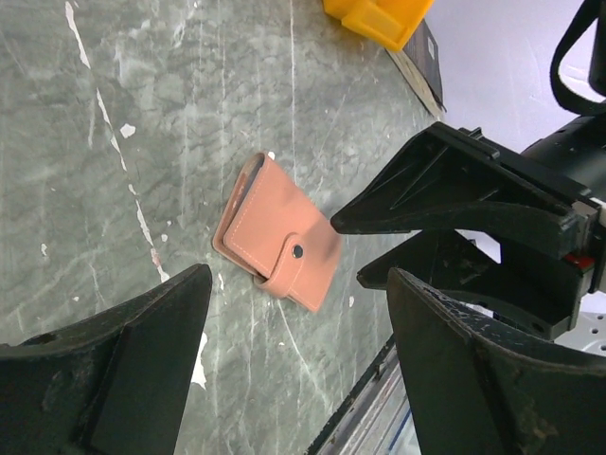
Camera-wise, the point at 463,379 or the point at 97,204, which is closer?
point at 463,379
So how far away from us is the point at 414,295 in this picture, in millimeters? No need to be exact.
121
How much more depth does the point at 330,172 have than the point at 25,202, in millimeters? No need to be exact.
190
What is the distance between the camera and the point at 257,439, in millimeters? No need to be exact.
247
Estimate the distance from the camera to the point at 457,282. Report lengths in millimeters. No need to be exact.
230
